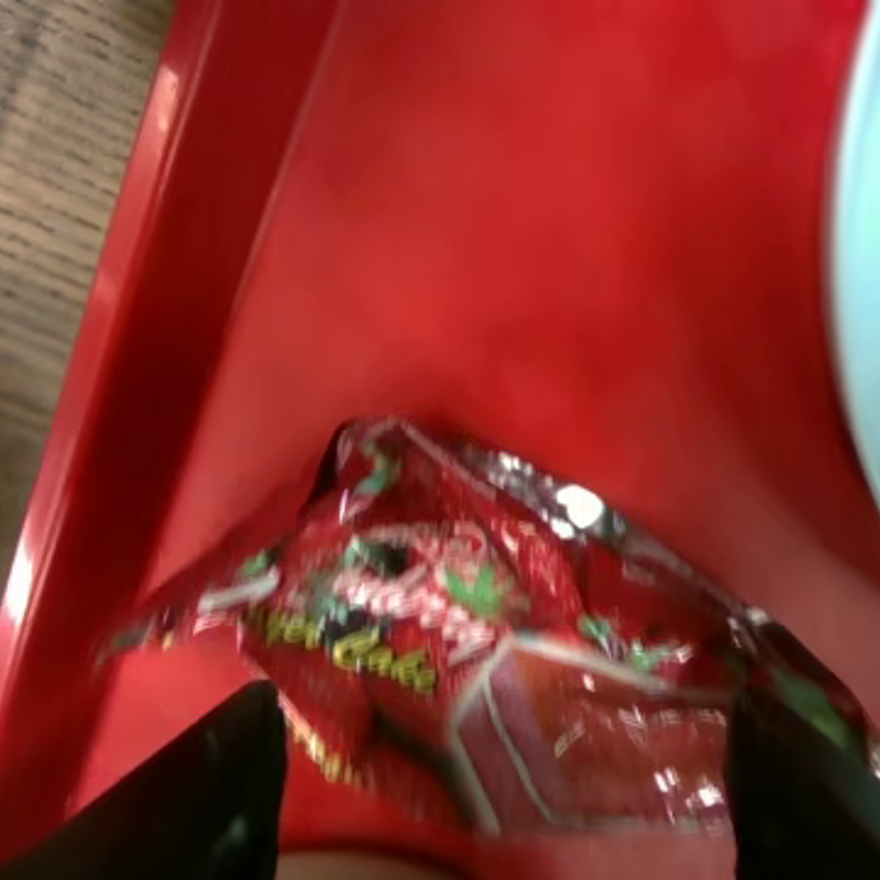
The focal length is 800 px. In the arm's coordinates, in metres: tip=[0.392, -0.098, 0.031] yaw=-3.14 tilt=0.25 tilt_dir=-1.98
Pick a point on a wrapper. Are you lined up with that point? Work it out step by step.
Wrapper: pixel (507, 658)
Going straight down, the gripper lands at: (492, 649)
Offset right in the image ~ 0.002 m
Offset up in the image ~ -0.001 m
Image right, in the arm's axes = (cos(yaw), sin(yaw)) = (cos(-3.14), sin(-3.14)) = (-1.000, -0.002)
Image up, in the arm's axes = (-sin(yaw), cos(yaw)) = (0.002, -1.000)
Move = offset right * image right + offset up * image up = 0.002 * (-1.000, -0.002) + (-0.001) * (0.002, -1.000) = (-0.002, 0.001) m
Goal = tip + move = (0.392, -0.098) + (-0.002, 0.001) = (0.390, -0.097) m
Distance to move = sqrt((-0.002)**2 + 0.001**2) = 0.002 m
Lined up (within 0.02 m)? 0.002 < 0.02, so yes
